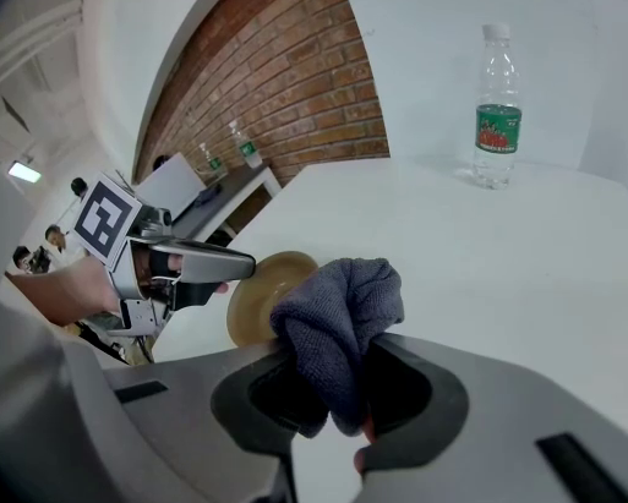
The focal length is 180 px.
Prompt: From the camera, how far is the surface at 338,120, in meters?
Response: 0.504m or so.

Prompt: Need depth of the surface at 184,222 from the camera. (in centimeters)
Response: About 73.8cm from the camera.

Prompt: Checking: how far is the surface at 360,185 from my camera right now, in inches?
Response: Approximately 13.0in.

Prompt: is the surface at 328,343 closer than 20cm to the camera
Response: Yes

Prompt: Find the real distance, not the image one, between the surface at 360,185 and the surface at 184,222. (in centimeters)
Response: About 77.7cm apart.

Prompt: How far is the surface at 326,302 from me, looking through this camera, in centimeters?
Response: The surface at 326,302 sits about 9.2cm away.

